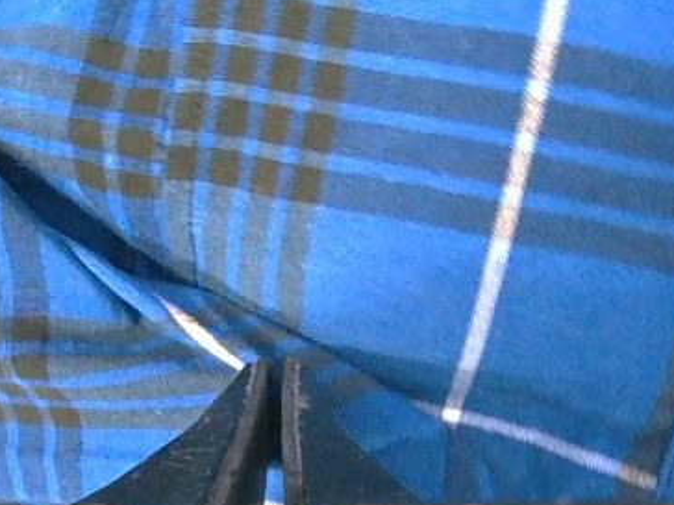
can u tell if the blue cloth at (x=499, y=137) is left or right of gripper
right
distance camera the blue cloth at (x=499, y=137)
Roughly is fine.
138 mm
